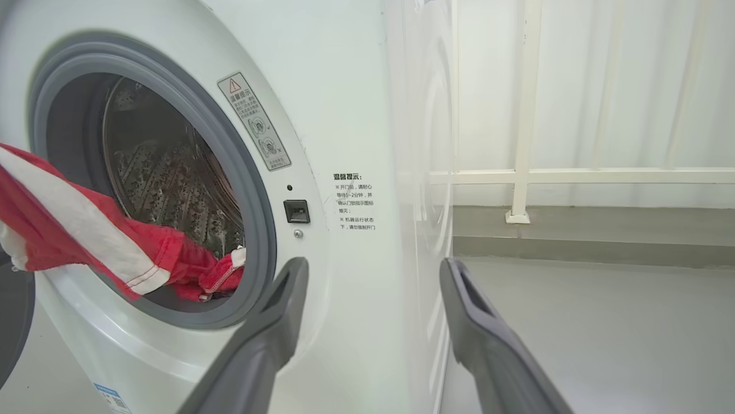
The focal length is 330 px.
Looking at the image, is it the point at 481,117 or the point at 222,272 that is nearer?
the point at 222,272

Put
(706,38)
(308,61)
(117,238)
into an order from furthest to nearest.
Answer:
(706,38), (117,238), (308,61)

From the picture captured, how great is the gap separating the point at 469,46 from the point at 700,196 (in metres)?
0.875

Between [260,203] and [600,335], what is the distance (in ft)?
2.590

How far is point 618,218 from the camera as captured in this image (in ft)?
3.495

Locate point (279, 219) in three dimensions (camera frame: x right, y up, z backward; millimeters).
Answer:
(-79, -12, -300)

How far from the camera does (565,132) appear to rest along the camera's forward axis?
103.8 cm

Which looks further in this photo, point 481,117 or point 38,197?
point 481,117

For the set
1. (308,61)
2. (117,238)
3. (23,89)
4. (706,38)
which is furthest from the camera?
(706,38)

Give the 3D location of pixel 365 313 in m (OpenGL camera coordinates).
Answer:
(-0.002, -0.094, -0.285)

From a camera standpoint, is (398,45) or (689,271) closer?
(398,45)

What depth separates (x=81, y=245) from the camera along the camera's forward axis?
0.266 metres

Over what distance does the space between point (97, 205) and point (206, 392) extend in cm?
29.5

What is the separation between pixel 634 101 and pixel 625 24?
0.205 meters

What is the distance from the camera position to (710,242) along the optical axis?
88.1 centimetres

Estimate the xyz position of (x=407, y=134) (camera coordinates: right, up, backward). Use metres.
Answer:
(0.031, 0.055, -0.261)

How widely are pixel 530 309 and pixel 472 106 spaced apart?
0.636m

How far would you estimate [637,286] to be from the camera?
848 millimetres

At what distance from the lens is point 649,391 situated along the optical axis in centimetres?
56.4

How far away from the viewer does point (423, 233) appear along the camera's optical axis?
0.340 meters

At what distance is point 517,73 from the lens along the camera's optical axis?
3.332 feet

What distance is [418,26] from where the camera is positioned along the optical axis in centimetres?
28.9

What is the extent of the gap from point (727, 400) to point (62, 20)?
41.70 inches
